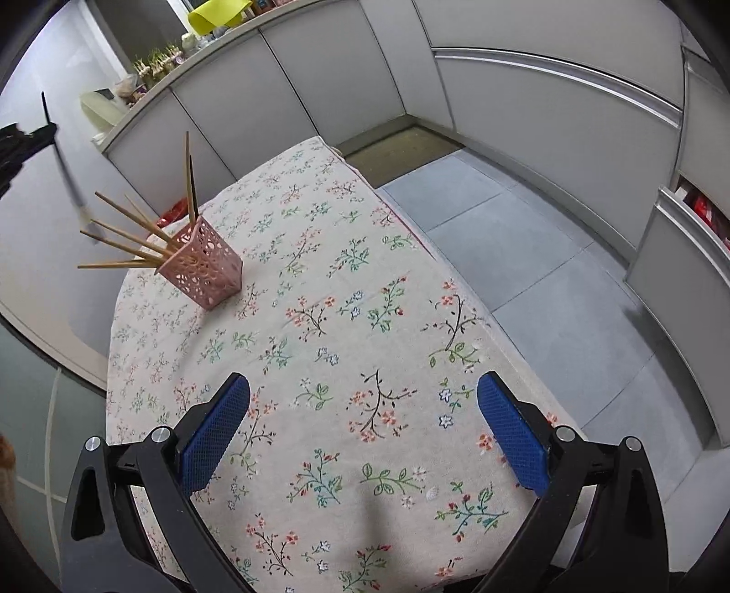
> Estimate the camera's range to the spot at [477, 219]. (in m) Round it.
0.68m
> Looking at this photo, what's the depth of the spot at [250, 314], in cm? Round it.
31cm
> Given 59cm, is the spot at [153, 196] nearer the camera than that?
no
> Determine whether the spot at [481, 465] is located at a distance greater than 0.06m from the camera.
yes
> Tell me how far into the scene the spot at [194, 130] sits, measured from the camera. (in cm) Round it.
80cm
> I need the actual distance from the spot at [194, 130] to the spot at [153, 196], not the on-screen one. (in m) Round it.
0.34m
